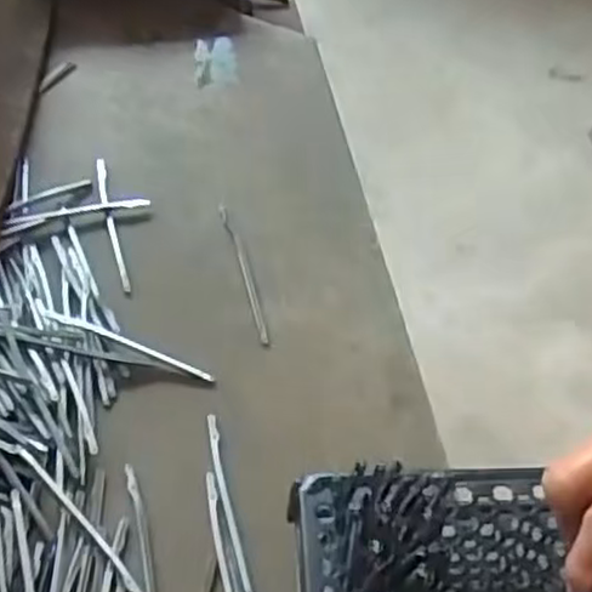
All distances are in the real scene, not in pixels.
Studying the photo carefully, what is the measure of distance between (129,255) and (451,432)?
0.661 m

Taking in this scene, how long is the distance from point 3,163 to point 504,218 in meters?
0.841

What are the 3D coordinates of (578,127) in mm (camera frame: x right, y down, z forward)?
(429, -257, 1344)

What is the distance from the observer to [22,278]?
0.519m

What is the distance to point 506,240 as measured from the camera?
1.217 metres

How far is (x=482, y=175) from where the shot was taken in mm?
1265

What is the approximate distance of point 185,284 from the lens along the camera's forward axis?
1.735 feet

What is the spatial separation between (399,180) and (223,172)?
0.703m

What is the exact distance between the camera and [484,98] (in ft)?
4.424

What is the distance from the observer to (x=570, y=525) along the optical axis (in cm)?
36.1

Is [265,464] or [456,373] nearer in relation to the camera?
[265,464]

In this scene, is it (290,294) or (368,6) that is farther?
(368,6)

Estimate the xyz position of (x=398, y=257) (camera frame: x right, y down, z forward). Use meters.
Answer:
(0.136, -0.051, 1.161)

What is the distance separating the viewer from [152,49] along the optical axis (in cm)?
63.5

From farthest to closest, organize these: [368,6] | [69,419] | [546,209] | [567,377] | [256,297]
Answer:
[368,6] > [546,209] > [567,377] > [256,297] > [69,419]

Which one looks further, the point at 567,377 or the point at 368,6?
the point at 368,6

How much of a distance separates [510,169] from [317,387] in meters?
0.866

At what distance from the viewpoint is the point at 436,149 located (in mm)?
1286

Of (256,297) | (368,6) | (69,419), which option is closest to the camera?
(69,419)

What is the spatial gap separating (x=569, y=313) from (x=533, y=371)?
105mm

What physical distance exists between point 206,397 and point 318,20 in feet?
3.696

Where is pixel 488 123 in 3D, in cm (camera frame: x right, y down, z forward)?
(28.9, -26.1, 131.8)

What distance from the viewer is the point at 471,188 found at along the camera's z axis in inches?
49.34
